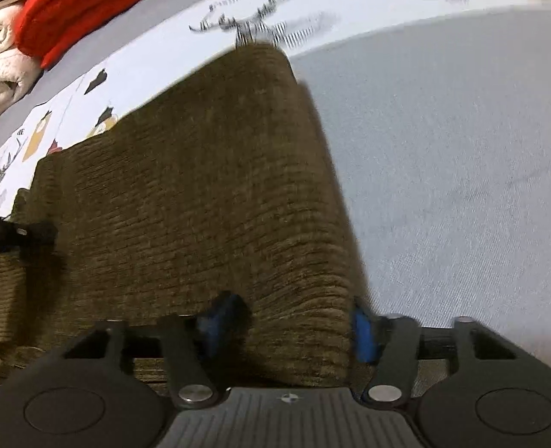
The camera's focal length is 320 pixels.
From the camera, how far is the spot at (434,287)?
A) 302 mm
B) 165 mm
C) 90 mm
B
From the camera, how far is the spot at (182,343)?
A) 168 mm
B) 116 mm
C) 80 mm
C
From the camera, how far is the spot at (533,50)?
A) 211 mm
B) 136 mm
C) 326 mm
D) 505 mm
A
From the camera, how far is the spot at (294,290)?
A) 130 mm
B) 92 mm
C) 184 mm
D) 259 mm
A
